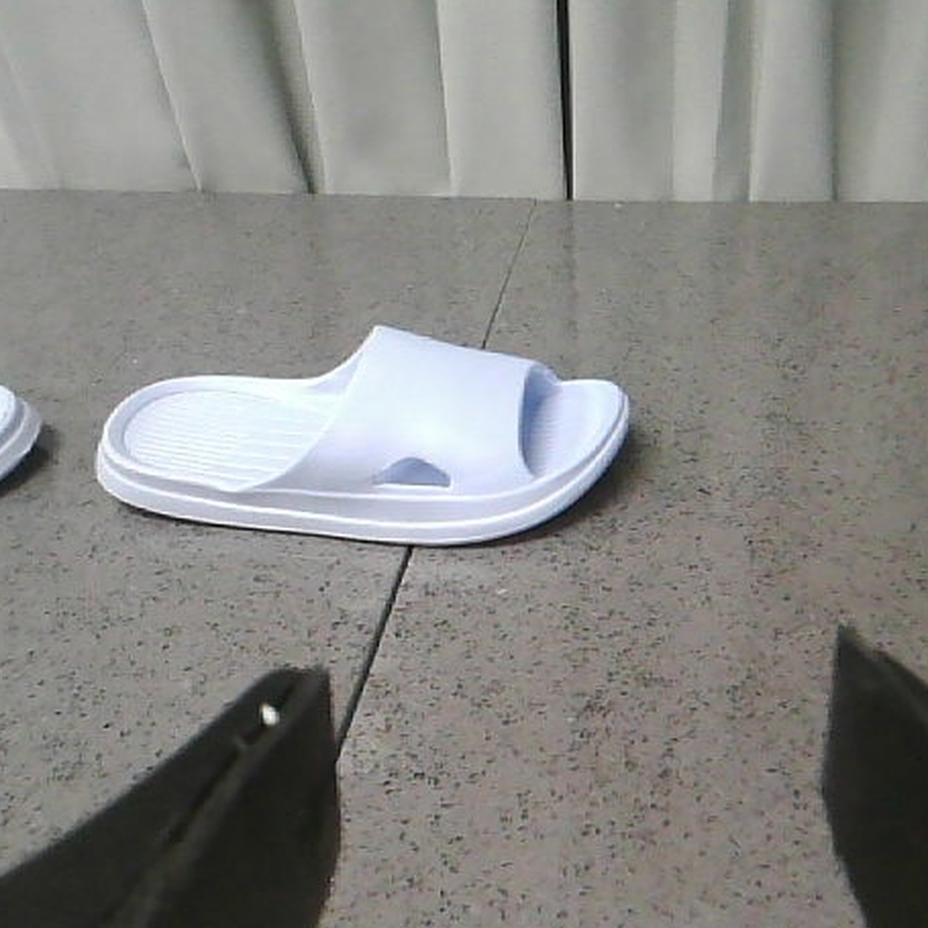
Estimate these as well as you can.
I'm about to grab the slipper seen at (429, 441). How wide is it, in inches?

4 inches

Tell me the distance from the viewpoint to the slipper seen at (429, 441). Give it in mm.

417 millimeters

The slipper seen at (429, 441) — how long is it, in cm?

23 centimeters

